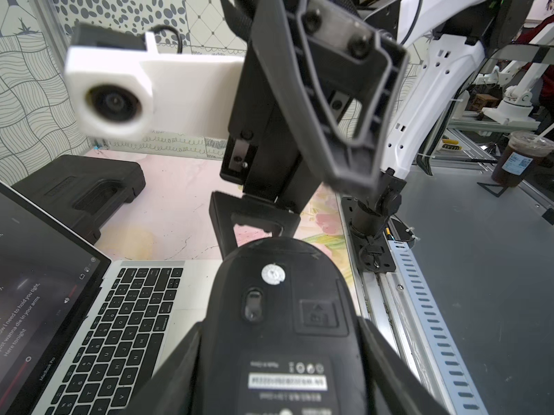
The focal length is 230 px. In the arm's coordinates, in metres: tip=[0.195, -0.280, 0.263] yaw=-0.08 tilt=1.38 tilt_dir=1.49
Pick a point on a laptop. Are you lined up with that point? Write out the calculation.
Laptop: pixel (69, 323)
Going straight down, the gripper lands at: (281, 333)
Gap right in the picture ≈ -0.285 m
Gap up in the picture ≈ 0.110 m
Picture right, in the arm's axes = (cos(yaw), sin(yaw)) = (cos(-0.08), sin(-0.08)) = (0.997, -0.080)
Picture up, in the arm's axes = (-sin(yaw), cos(yaw)) = (0.080, 0.997)
Move = gap right × picture right + gap up × picture up = -0.285 × (0.997, -0.080) + 0.110 × (0.080, 0.997) = (-0.275, 0.132) m
Target = tip + move = (0.195, -0.280) + (-0.275, 0.132) = (-0.080, -0.148) m
Length of the move = √((-0.275)² + 0.132²) = 0.305 m
Lined up (within 0.02 m)? 0.305 ≥ 0.02, so no
